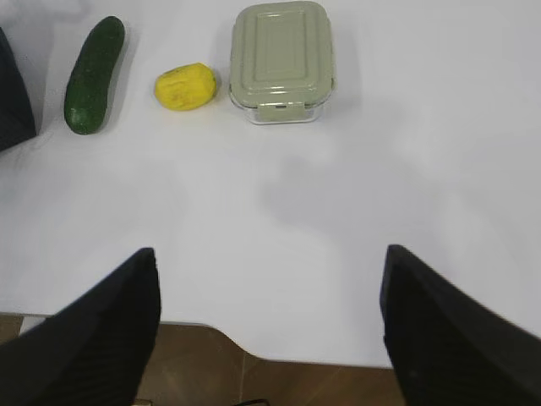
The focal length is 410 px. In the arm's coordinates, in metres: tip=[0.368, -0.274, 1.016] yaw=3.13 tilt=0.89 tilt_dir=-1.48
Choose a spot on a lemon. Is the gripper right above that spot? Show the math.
Lemon: at (185, 85)
Spot straight below the gripper: (298, 350)
Error right in the picture ≈ -0.111 m
Error up in the picture ≈ 0.266 m
Picture right, in the arm's axes = (cos(yaw), sin(yaw)) = (cos(3.13), sin(3.13)) = (-1.000, 0.012)
Picture up, in the arm's axes = (-sin(yaw), cos(yaw)) = (-0.012, -1.000)
Move = error right × picture right + error up × picture up = -0.111 × (-1.000, 0.012) + 0.266 × (-0.012, -1.000) = (0.108, -0.267) m
Goal = tip + move = (0.368, -0.274) + (0.108, -0.267) = (0.476, -0.541) m
Distance to move = √(0.108² + (-0.267)²) = 0.288 m
Lined up (within 0.02 m)? 0.288 ≥ 0.02, so no
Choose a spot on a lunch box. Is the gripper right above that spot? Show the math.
Lunch box: at (282, 62)
Spot straight below the gripper: (298, 350)
Error right in the picture ≈ -0.004 m
Error up in the picture ≈ 0.269 m
Picture right, in the arm's axes = (cos(yaw), sin(yaw)) = (cos(3.13), sin(3.13)) = (-1.000, 0.012)
Picture up, in the arm's axes = (-sin(yaw), cos(yaw)) = (-0.012, -1.000)
Move = error right × picture right + error up × picture up = -0.004 × (-1.000, 0.012) + 0.269 × (-0.012, -1.000) = (0.001, -0.269) m
Goal = tip + move = (0.368, -0.274) + (0.001, -0.269) = (0.369, -0.543) m
Distance to move = √(0.001² + (-0.269)²) = 0.269 m
Lined up (within 0.02 m)? 0.269 ≥ 0.02, so no
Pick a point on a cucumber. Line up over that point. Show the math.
Cucumber: at (95, 74)
Spot straight below the gripper: (298, 350)
Error right in the picture ≈ -0.219 m
Error up in the picture ≈ 0.296 m
Picture right, in the arm's axes = (cos(yaw), sin(yaw)) = (cos(3.13), sin(3.13)) = (-1.000, 0.012)
Picture up, in the arm's axes = (-sin(yaw), cos(yaw)) = (-0.012, -1.000)
Move = error right × picture right + error up × picture up = -0.219 × (-1.000, 0.012) + 0.296 × (-0.012, -1.000) = (0.215, -0.299) m
Goal = tip + move = (0.368, -0.274) + (0.215, -0.299) = (0.583, -0.573) m
Distance to move = √(0.215² + (-0.299)²) = 0.368 m
Already lined up (within 0.02 m)? 0.368 ≥ 0.02, so no
